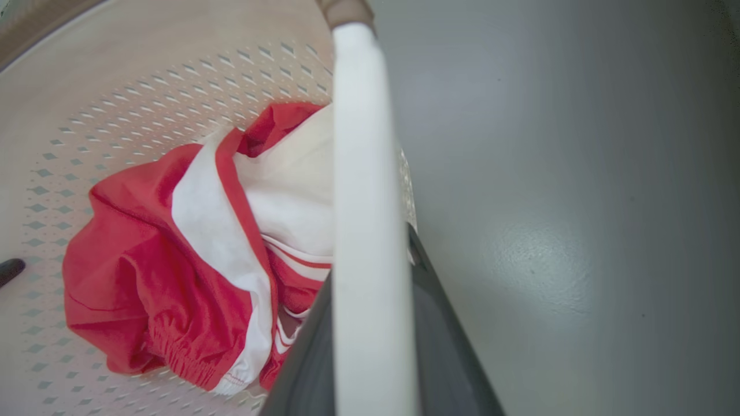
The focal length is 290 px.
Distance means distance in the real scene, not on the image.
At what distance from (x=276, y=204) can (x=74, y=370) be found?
0.657 feet

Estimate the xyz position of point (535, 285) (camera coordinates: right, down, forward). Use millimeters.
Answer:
(110, 53, 185)

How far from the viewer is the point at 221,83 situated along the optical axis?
163 mm

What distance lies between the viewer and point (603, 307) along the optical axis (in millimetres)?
172

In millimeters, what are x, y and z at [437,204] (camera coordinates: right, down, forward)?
(50, -1, 207)

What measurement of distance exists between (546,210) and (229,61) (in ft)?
0.70

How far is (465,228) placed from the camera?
7.88 inches

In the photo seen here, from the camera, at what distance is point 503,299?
0.19 m

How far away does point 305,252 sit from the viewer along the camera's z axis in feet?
0.49

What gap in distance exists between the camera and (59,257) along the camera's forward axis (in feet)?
0.59

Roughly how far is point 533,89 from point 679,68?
91 millimetres

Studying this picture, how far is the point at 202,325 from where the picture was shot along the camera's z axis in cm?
16.0

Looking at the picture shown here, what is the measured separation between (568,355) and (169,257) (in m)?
0.26

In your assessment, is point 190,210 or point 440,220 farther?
point 440,220

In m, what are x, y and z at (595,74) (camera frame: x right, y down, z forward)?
(0.154, -0.090, 0.185)

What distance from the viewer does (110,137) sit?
0.596 feet

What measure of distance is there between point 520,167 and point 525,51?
84 mm

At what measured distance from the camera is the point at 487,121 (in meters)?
0.20

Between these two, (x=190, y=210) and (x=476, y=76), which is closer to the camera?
(x=190, y=210)

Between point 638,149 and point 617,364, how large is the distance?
0.455 feet
